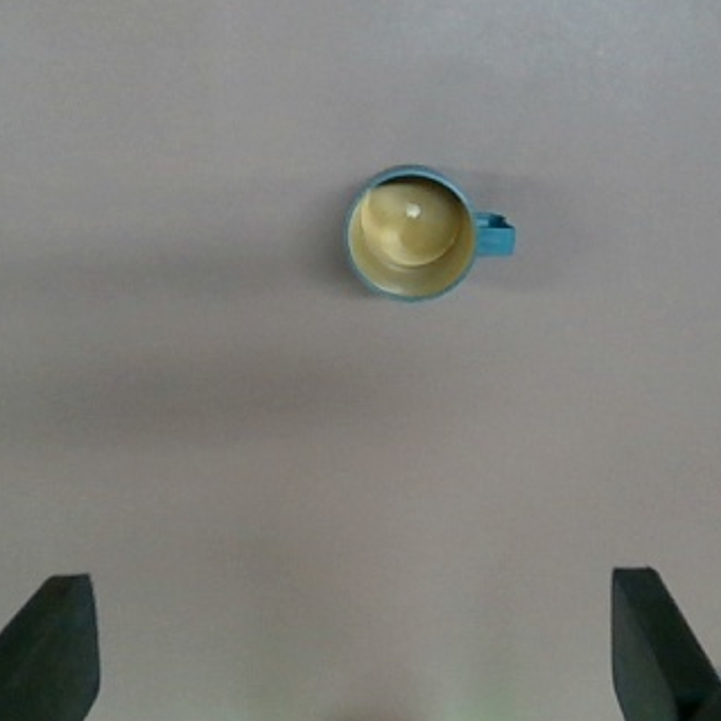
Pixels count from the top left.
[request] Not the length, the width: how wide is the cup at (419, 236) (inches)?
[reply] 3.7 in
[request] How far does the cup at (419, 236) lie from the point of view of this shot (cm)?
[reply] 61.2 cm
